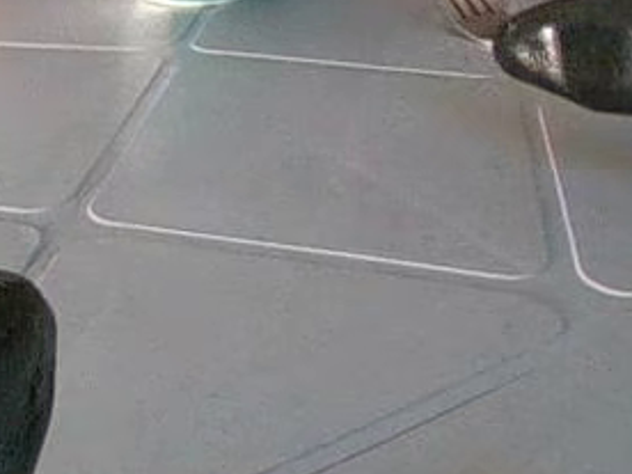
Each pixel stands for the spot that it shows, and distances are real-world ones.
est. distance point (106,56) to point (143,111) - 5.1 centimeters.
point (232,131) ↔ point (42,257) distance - 7.2 centimeters.
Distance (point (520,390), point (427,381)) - 1.6 centimeters.
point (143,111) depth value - 26.7 centimeters.
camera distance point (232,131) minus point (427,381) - 9.1 centimeters.
